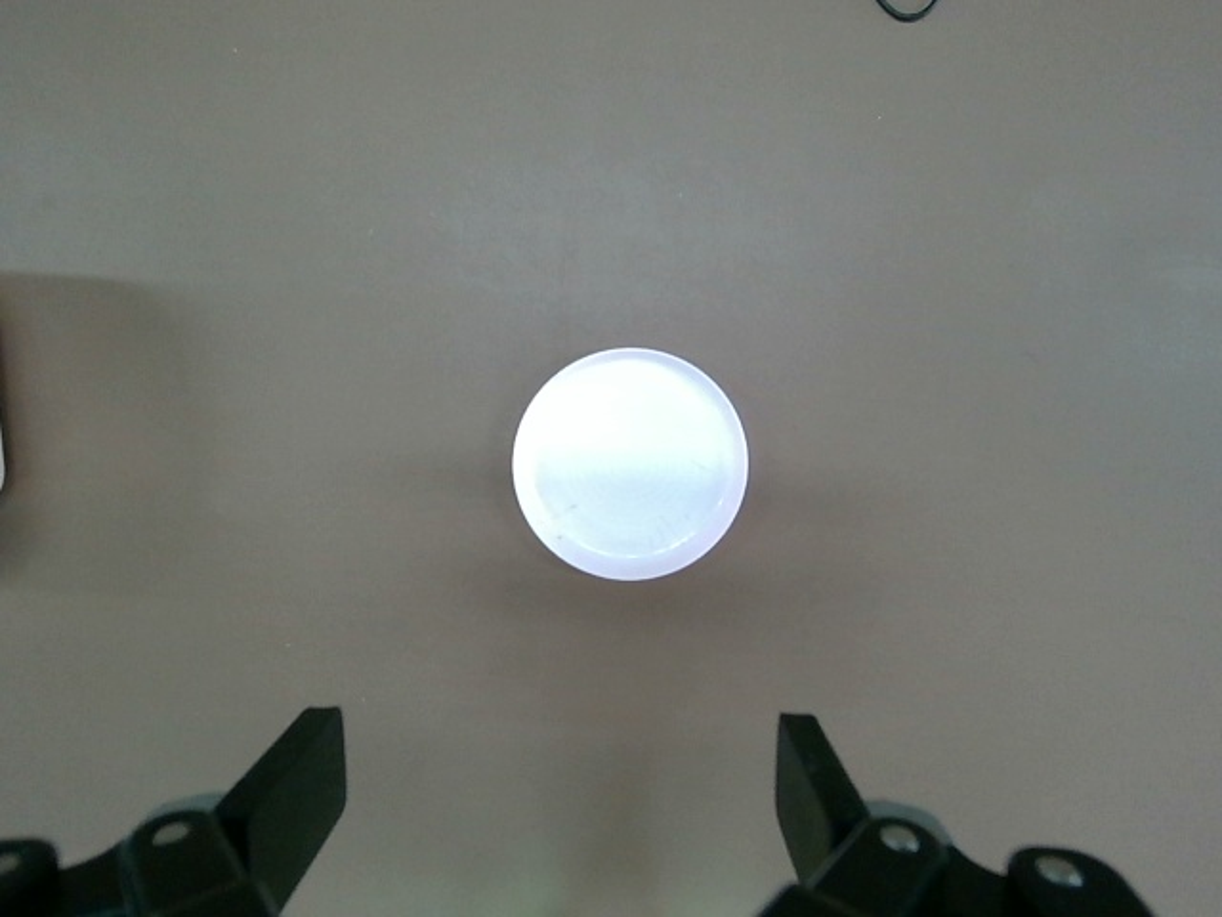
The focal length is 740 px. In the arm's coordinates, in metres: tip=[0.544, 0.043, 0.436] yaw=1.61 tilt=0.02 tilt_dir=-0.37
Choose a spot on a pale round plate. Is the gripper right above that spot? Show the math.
Pale round plate: pixel (629, 465)
Going straight down, the gripper lands at: (601, 461)
Gap right in the picture ~ 0.022 m
Gap up in the picture ~ -0.003 m
Picture right, in the arm's axes = (cos(yaw), sin(yaw)) = (cos(1.61), sin(1.61)) = (-0.039, 0.999)
Picture up, in the arm's axes = (-sin(yaw), cos(yaw)) = (-0.999, -0.039)
Move = gap right * picture right + gap up * picture up = 0.022 * (-0.039, 0.999) + (-0.003) * (-0.999, -0.039) = (0.002, 0.022) m
New position = tip + move = (0.544, 0.043) + (0.002, 0.022) = (0.546, 0.065) m
Length of the move = sqrt(0.002**2 + 0.022**2) = 0.022 m
Lined up (within 0.02 m)? 0.022 >= 0.02, so no
